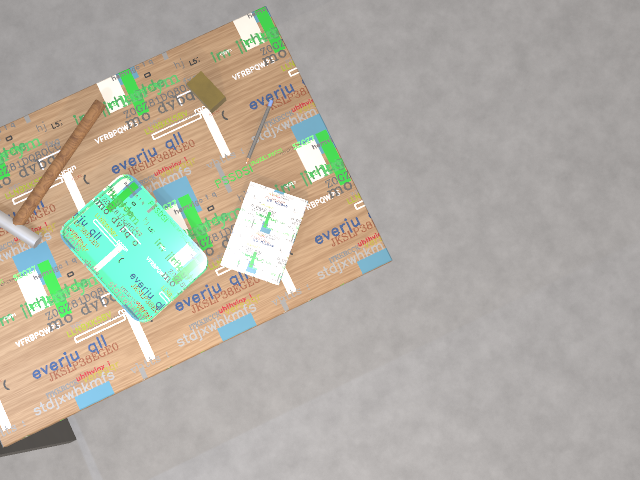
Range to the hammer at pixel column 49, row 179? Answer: Around 2.06 m
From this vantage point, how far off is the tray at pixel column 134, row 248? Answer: Around 2.06 m
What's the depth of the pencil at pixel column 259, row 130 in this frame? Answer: Around 2.10 m
